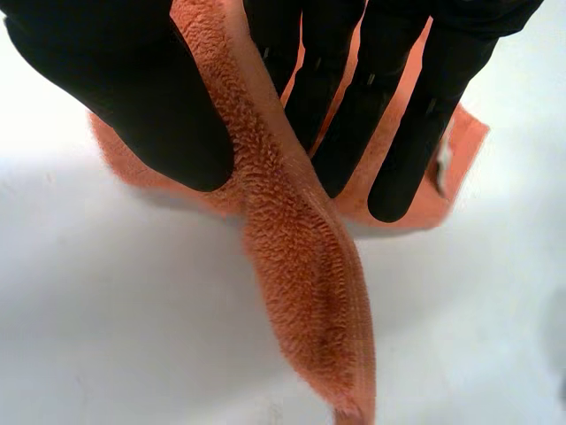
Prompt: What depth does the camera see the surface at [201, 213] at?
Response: 170 mm

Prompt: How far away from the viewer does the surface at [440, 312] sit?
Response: 223 mm

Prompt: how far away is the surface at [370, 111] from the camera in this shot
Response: 131 mm

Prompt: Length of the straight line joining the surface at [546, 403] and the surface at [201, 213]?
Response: 257 mm

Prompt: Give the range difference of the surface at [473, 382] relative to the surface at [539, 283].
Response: -38 mm

